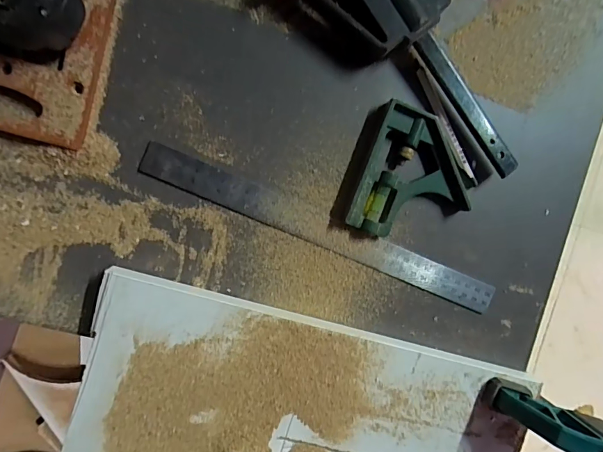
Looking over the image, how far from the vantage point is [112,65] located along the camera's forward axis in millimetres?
288

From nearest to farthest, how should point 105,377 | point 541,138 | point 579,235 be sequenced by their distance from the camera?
point 105,377 < point 541,138 < point 579,235

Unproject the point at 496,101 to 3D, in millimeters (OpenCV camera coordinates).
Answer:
(164, -104, 319)

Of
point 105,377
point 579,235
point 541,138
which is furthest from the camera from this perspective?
point 579,235

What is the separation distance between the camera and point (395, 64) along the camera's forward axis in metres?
0.307

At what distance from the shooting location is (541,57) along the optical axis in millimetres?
319

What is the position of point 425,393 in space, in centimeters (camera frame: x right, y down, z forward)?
(10.3, 13.8, 31.4)

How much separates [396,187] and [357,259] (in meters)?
0.067

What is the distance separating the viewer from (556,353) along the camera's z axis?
3.932 ft

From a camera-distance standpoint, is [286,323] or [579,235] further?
[579,235]

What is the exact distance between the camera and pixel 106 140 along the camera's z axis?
0.290 metres

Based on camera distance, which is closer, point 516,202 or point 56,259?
point 56,259

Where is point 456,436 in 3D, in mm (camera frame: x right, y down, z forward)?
(130, 176, 320)

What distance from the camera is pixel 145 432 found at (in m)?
0.293

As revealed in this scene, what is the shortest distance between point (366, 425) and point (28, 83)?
1.167 feet

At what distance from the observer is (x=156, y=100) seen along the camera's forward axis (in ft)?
0.963

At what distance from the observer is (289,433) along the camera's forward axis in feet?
1.004

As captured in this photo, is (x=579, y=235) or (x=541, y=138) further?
(x=579, y=235)

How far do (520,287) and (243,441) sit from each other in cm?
26.6

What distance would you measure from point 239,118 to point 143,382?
21.0 centimetres

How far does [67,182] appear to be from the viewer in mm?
291

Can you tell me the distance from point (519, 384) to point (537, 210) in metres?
0.150

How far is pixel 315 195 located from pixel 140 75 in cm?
15.8
